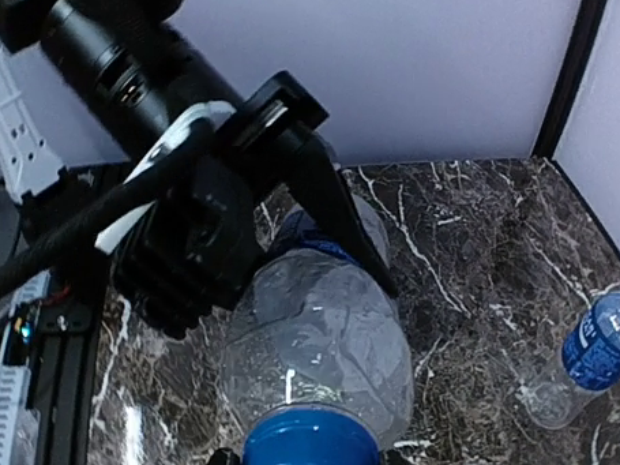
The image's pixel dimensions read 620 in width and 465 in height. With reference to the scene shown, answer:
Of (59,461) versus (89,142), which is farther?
(89,142)

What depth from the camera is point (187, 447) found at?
1.324 feet

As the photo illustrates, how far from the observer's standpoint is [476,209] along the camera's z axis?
2.123 ft

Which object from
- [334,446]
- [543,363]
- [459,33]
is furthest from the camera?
[459,33]

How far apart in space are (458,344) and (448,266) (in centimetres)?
11.4

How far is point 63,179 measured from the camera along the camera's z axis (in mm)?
439

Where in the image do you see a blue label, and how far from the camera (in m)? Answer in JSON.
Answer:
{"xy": [316, 242], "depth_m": 0.179}

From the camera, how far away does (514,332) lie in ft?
1.650

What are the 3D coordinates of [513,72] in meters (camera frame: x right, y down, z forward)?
(0.330, -0.259, 0.681)

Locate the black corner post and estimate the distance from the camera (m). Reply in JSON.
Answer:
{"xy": [578, 29], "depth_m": 0.619}

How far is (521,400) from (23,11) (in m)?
0.532

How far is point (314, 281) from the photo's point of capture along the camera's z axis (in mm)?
150

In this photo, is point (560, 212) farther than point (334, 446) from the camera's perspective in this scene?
Yes

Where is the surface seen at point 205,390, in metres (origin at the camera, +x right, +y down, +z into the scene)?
(-0.106, 0.160, 0.448)

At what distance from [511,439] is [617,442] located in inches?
5.28

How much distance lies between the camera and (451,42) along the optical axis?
0.630 m

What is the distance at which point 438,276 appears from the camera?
560 mm

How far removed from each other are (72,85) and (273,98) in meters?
0.096

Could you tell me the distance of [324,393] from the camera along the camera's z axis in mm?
117
